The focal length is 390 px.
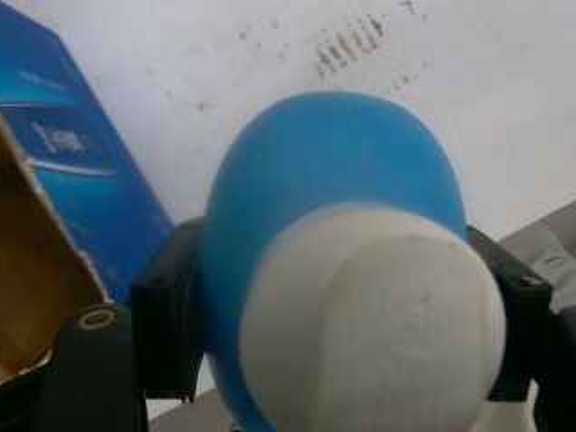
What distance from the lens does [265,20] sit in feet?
1.18

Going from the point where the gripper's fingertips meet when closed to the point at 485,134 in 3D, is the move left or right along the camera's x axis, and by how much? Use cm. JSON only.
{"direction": "right", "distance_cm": 18.0}

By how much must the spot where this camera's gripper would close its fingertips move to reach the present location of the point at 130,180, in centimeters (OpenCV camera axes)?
(-15.1, -3.8, 23.6)

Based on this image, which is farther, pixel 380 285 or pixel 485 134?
pixel 485 134

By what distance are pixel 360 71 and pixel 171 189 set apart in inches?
8.45

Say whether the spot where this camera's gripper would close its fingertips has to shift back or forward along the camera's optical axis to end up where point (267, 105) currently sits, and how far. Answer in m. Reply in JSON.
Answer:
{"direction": "forward", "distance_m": 0.259}

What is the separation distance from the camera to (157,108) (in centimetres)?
37.2

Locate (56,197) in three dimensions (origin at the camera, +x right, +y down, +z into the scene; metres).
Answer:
(-0.141, -0.011, 0.234)

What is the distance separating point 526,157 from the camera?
377 mm

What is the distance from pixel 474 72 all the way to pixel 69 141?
1.164 ft

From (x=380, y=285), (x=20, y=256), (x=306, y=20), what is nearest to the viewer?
(x=380, y=285)

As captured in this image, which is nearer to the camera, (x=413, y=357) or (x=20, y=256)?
(x=413, y=357)

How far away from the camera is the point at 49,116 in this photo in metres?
0.27

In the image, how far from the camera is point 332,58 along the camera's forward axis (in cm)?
36.5

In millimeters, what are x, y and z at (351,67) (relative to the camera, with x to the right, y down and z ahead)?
(60, -139, 366)

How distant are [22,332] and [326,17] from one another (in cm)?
36.2

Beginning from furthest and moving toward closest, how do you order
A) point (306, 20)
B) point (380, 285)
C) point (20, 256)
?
point (306, 20), point (20, 256), point (380, 285)

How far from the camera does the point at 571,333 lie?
67 millimetres

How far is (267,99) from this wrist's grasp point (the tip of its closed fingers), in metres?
0.28

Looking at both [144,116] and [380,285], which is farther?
[144,116]

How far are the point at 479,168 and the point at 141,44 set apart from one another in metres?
0.34

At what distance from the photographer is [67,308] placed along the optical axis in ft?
1.08

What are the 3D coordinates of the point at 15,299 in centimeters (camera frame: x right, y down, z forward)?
(-20.5, 6.3, 28.7)

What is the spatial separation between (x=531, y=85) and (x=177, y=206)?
0.36m

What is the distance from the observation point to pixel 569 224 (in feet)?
3.28

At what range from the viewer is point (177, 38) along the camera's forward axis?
1.190 ft

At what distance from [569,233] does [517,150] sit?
0.81 metres
